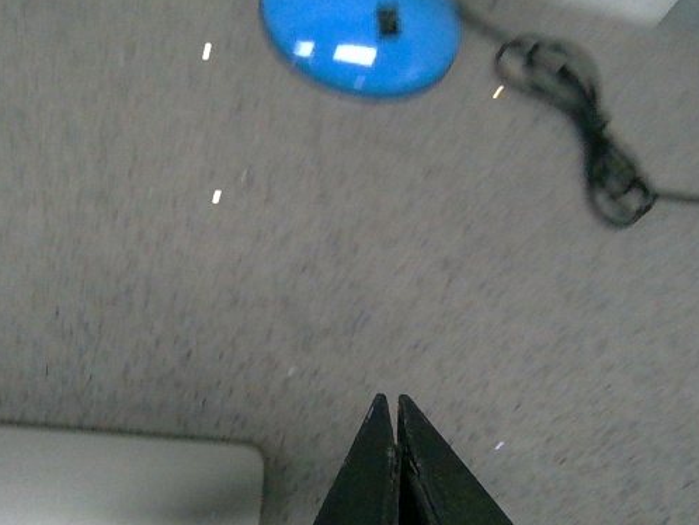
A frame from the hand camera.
[request] Is it the case that the surface at x=476, y=62 lies farther from the camera than the surface at x=155, y=249?
[reply] Yes.
[request] Is it the case that the surface at x=82, y=240 lies farther from the camera than the surface at x=226, y=91?
[reply] No.
[request] Is it the case that the surface at x=399, y=45 lies farther from the camera than the surface at x=198, y=312?
[reply] Yes.
[request] Calculate the distance from the surface at x=476, y=62 to the surface at x=226, y=91.
[reply] 183 millimetres.
[request] Tell me how far it is between the surface at x=420, y=339 and the surface at x=198, y=312.
[reply] 119 millimetres.
[request] Guess how far the surface at x=420, y=339 is from the lens.
[reply] 305 millimetres.
